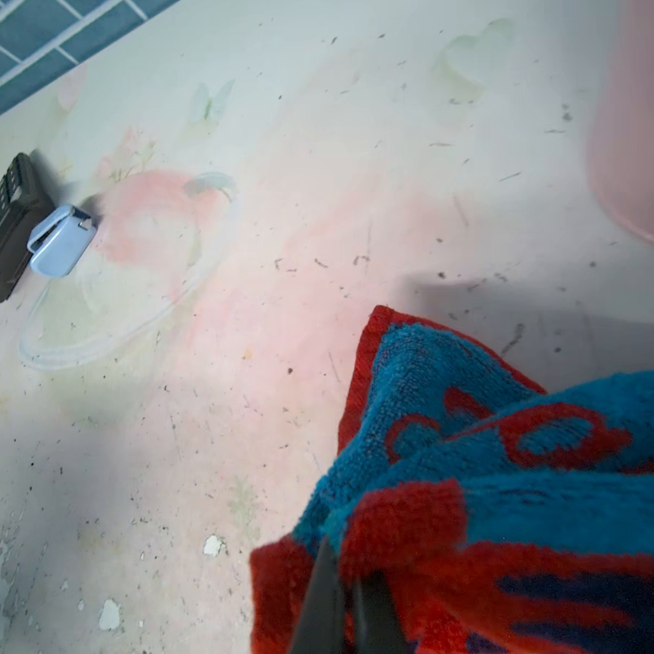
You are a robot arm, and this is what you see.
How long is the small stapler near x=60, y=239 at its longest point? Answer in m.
Estimated 0.063m.

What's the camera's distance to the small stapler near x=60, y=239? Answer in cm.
31.1cm or so.

